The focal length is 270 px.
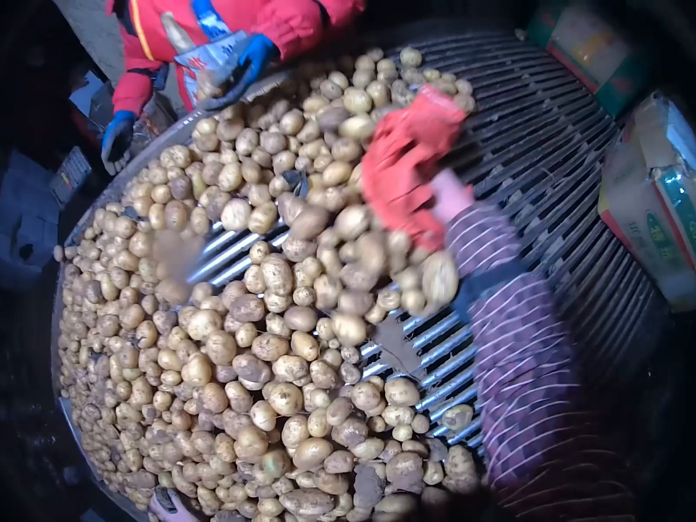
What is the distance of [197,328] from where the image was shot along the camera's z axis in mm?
340

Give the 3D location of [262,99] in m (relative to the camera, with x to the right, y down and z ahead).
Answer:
(-0.166, -0.308, 0.427)

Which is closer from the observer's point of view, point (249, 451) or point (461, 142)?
point (249, 451)

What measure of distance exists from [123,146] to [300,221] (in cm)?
53.4

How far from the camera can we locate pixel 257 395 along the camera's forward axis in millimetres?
352

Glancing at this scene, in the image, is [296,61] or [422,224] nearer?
[422,224]

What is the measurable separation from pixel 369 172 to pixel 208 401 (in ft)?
1.270

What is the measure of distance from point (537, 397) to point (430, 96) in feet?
1.307

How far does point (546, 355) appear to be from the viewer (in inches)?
8.12

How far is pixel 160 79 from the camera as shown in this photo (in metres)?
0.422

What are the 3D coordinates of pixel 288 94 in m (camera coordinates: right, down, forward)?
(-0.120, -0.328, 0.446)

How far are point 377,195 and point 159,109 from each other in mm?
1160

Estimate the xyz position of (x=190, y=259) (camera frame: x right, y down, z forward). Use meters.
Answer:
(-0.285, -0.002, 0.423)

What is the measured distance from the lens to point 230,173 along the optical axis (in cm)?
38.0

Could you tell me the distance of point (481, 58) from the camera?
49.2 cm

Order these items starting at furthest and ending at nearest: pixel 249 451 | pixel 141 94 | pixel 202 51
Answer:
1. pixel 141 94
2. pixel 202 51
3. pixel 249 451

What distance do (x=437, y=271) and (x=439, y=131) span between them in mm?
167

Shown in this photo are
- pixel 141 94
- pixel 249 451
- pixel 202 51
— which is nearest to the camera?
pixel 249 451

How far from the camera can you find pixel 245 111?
421 millimetres

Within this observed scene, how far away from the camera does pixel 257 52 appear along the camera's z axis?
27.0 centimetres

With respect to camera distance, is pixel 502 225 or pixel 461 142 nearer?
pixel 502 225

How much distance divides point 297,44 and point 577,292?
0.649 meters

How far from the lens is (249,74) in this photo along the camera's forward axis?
0.938ft
